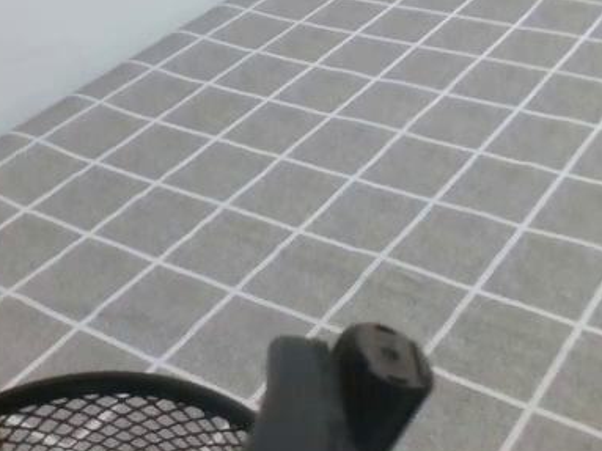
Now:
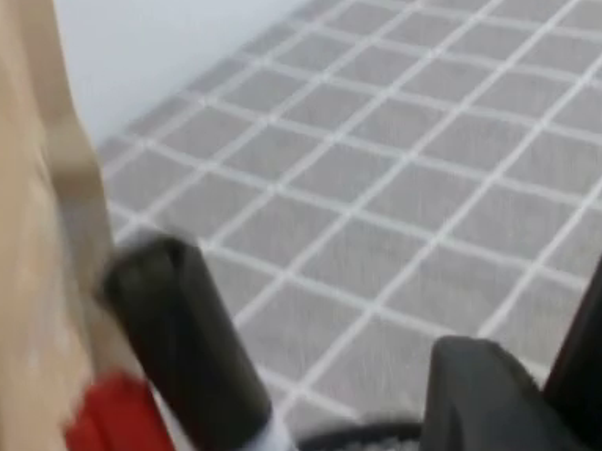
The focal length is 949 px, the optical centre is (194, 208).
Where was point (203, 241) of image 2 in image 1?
[82, 230]
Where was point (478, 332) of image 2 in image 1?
[325, 314]
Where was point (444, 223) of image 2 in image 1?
[306, 218]
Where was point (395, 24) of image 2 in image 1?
[281, 38]
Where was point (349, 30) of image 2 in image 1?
[239, 43]
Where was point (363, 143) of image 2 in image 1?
[241, 145]
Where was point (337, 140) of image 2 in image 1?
[217, 142]
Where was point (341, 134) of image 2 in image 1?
[222, 136]
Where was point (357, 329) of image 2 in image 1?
[217, 310]
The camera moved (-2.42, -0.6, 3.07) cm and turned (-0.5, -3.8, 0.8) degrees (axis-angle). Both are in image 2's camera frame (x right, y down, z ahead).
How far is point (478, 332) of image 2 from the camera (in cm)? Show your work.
In image 1: (325, 314)
Lens distortion: small
Without the rotation = (325, 314) rotated by (0.5, 3.8, -0.8) degrees = (391, 304)
Shift in x = 391 - 478 = -87 px
Pixels from centre = 391 - 194 = 197 px
Depth = (focal length * move right - pixels from centre * move ahead) / shift = (949 * (-2.42) - 197 * 3.07) / (-87) = (-2296.58 - 604.79) / (-87) = -2901.37 / (-87) = 33.3 cm
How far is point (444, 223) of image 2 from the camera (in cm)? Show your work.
In image 1: (306, 218)
Lens distortion: small
Without the rotation = (306, 218) rotated by (0.5, 3.8, -0.8) degrees = (370, 208)
Shift in x = 370 - 444 = -74 px
Pixels from centre = 370 - 194 = 176 px
Depth = (focal length * move right - pixels from centre * move ahead) / shift = (949 * (-2.42) - 176 * 3.07) / (-74) = (-2296.58 - 540.32) / (-74) = -2836.9 / (-74) = 38.3 cm
